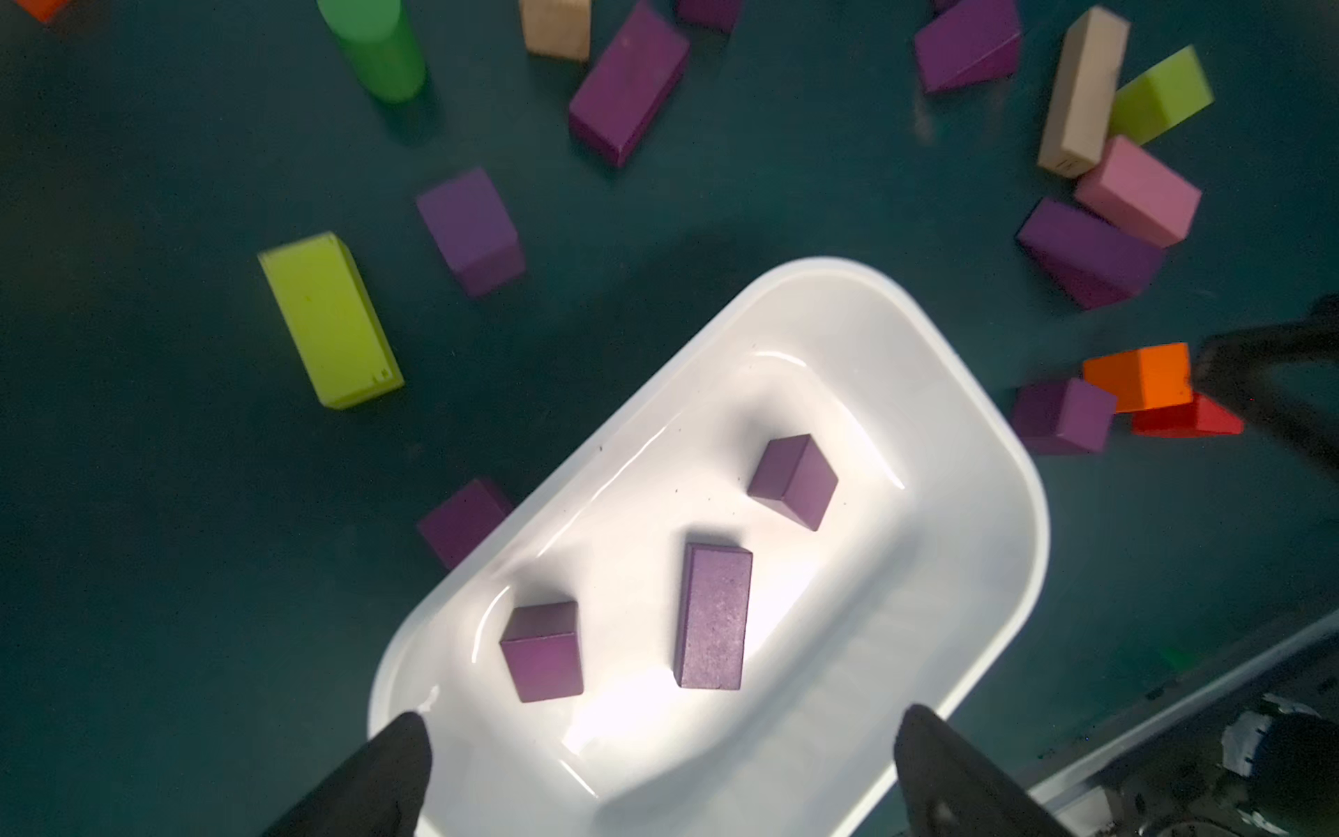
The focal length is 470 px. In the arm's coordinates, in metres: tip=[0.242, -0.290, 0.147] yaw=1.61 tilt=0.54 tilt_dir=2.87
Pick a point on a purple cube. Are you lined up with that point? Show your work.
Purple cube: at (630, 82)
Spot straight below the gripper: (612, 577)
Gap right in the picture ~ 0.006 m
Gap up in the picture ~ 0.211 m
Picture right, in the arm's axes = (cos(yaw), sin(yaw)) = (cos(1.61), sin(1.61)) = (-0.039, 0.999)
Picture up, in the arm's axes = (-sin(yaw), cos(yaw)) = (-0.999, -0.039)
Move = gap right * picture right + gap up * picture up = 0.006 * (-0.039, 0.999) + 0.211 * (-0.999, -0.039) = (-0.211, -0.002) m
Target = tip + move = (0.242, -0.290) + (-0.211, -0.002) = (0.031, -0.292) m
Length of the move = sqrt((-0.211)**2 + (-0.002)**2) = 0.211 m
Lined up (within 0.02 m)? 0.211 >= 0.02, so no
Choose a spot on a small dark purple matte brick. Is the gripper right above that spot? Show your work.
Small dark purple matte brick: at (718, 568)
Spot straight below the gripper: (612, 577)
Gap right in the picture ~ 0.046 m
Gap up in the picture ~ 0.005 m
Picture right, in the arm's axes = (cos(yaw), sin(yaw)) = (cos(1.61), sin(1.61)) = (-0.039, 0.999)
Picture up, in the arm's axes = (-sin(yaw), cos(yaw)) = (-0.999, -0.039)
Move = gap right * picture right + gap up * picture up = 0.046 * (-0.039, 0.999) + 0.005 * (-0.999, -0.039) = (-0.007, 0.046) m
Target = tip + move = (0.242, -0.290) + (-0.007, 0.046) = (0.235, -0.244) m
Length of the move = sqrt((-0.007)**2 + 0.046**2) = 0.047 m
Lined up (within 0.02 m)? 0.047 >= 0.02, so no
